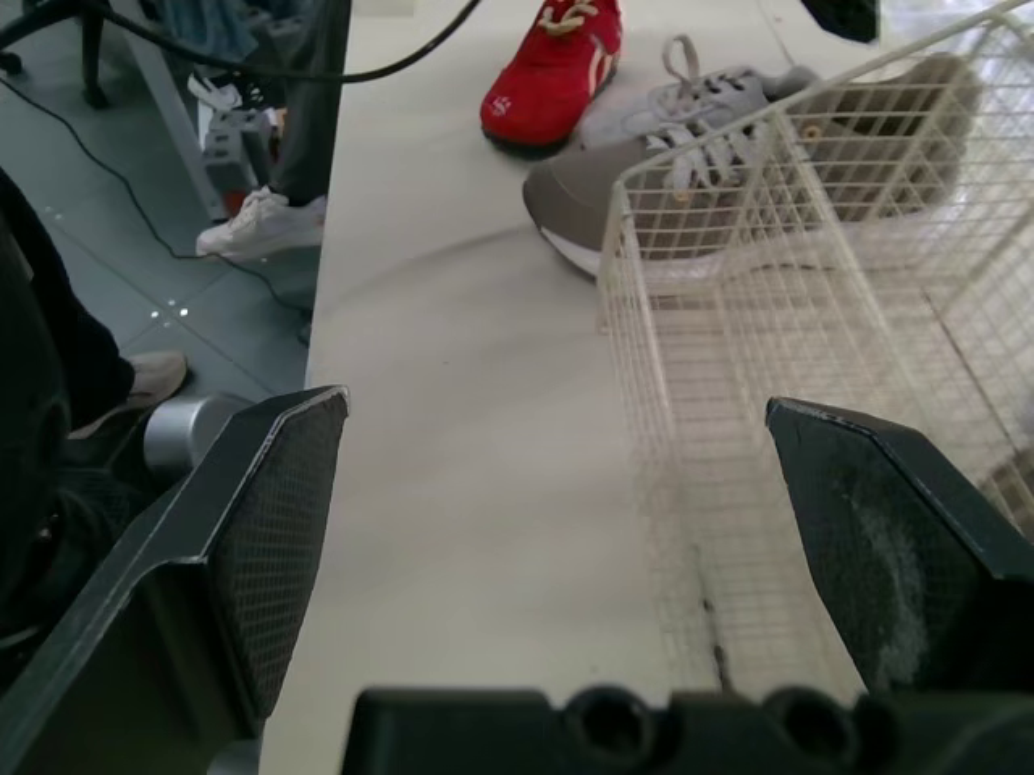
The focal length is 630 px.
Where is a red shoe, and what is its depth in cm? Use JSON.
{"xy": [537, 100], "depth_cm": 43.6}
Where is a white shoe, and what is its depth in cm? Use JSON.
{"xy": [267, 226], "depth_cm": 97.3}
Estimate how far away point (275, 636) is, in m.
0.072
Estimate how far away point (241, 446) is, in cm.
7.2
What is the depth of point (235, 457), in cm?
7.0
